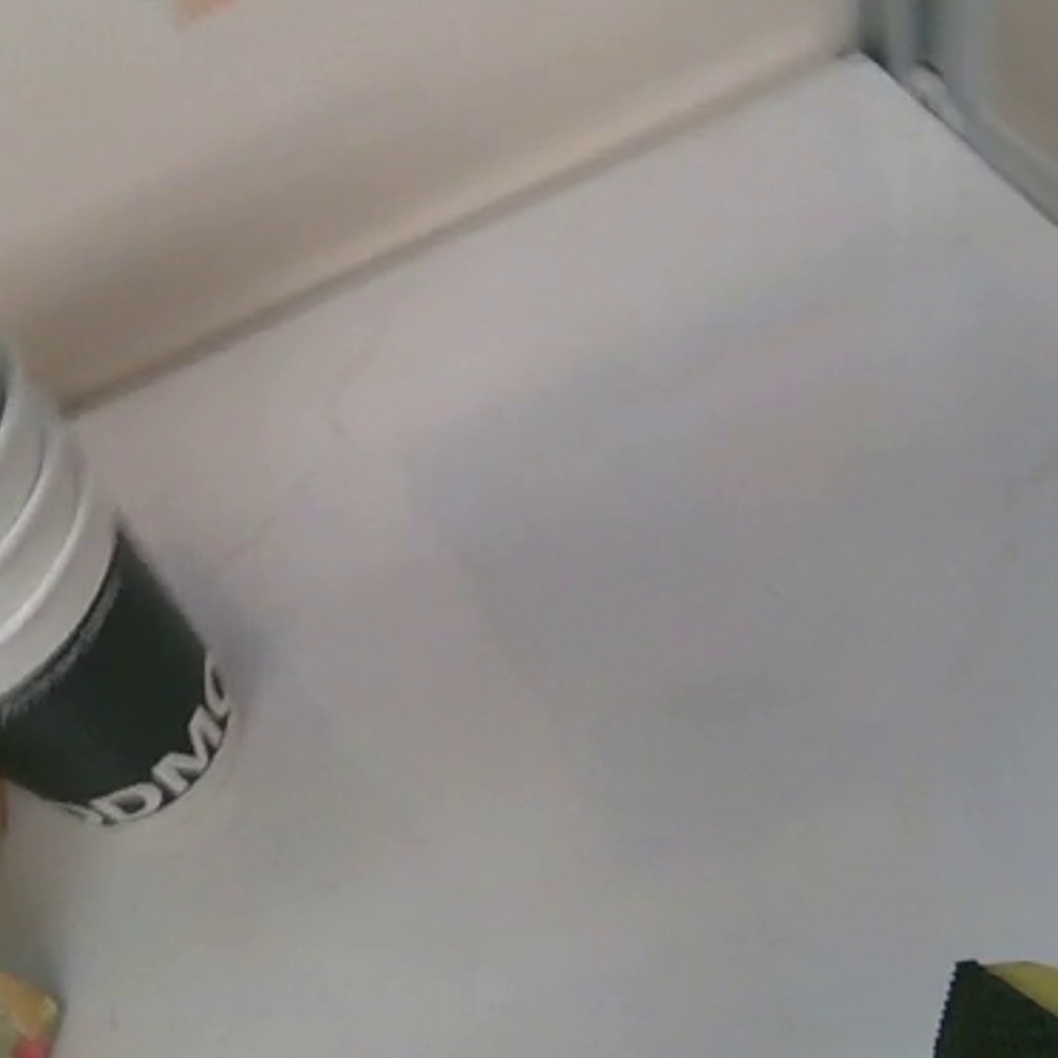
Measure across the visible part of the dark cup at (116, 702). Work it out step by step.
Physical size ~ 6.3 cm
Endpoints: (33, 792), (188, 625)
Size in pixels = sqrt((188 - 33)**2 + (792 - 625)**2) = 228 px
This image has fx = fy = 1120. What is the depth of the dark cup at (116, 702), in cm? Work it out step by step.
Distance from the camera = focal length * physical size / size in pixels = 1120 * 6.3 / 228 = 30.9 cm
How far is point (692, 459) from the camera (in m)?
0.351
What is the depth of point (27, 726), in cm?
28.4
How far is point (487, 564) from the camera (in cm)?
35.7
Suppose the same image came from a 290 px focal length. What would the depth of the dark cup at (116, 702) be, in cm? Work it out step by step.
Distance from the camera = focal length * physical size / size in pixels = 290 * 6.3 / 228 = 8.0 cm
